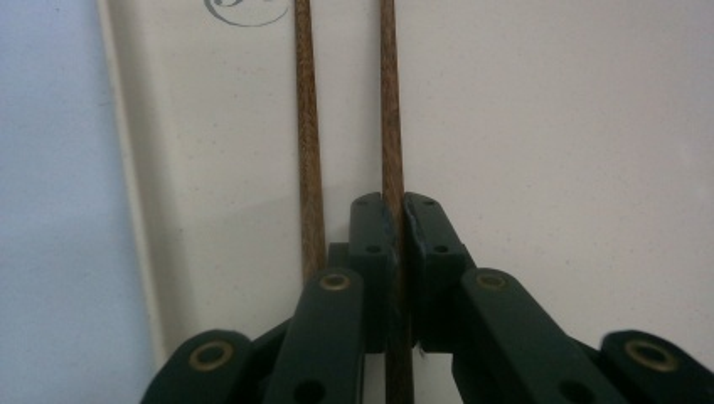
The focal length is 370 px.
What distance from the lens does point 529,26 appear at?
0.534ft

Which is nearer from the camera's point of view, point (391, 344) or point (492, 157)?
point (391, 344)

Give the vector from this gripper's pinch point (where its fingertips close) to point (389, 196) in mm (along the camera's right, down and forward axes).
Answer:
(-1, -9, -14)

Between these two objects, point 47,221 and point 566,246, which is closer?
point 47,221

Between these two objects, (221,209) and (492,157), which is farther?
(492,157)

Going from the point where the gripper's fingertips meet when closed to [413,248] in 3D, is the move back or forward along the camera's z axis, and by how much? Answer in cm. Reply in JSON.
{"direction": "back", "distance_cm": 2.9}

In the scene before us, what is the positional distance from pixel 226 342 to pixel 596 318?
125mm

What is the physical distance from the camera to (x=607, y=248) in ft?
0.448

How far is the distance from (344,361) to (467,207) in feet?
0.283

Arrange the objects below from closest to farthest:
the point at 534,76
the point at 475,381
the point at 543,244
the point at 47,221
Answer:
the point at 475,381 → the point at 47,221 → the point at 543,244 → the point at 534,76

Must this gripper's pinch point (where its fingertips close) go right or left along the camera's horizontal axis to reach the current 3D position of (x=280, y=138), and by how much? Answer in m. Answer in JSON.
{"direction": "left", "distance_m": 0.034}

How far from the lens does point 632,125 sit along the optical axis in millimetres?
160

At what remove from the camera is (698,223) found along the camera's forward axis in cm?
15.2

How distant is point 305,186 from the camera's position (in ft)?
0.370

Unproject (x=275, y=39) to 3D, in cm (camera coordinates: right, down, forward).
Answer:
(-2.9, -5.7, 12.7)

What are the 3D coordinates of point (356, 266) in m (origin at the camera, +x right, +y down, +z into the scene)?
(0.000, 0.013, 0.076)

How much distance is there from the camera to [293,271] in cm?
10.5

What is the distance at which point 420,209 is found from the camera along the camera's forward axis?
92 mm

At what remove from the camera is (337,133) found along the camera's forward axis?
4.81 inches

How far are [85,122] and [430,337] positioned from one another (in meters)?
0.112

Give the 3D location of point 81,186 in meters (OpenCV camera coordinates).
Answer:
(-0.076, -0.005, 0.100)

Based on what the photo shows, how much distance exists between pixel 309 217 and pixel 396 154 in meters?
0.035

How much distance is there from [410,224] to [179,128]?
7.4 cm

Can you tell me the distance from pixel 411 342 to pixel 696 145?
0.174 metres

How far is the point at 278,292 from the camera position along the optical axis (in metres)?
0.103

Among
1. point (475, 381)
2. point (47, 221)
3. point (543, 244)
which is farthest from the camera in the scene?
point (543, 244)

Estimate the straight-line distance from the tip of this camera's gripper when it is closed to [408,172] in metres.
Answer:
0.019
